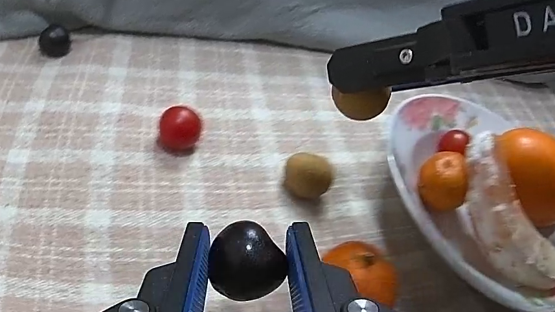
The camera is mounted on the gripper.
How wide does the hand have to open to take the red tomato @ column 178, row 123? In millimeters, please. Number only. 23
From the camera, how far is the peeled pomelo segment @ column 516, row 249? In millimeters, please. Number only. 172
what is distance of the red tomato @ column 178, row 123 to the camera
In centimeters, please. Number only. 21.4
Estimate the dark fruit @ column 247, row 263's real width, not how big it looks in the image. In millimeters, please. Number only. 23
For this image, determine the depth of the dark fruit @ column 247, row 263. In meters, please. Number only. 0.109
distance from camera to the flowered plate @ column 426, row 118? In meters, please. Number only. 0.264
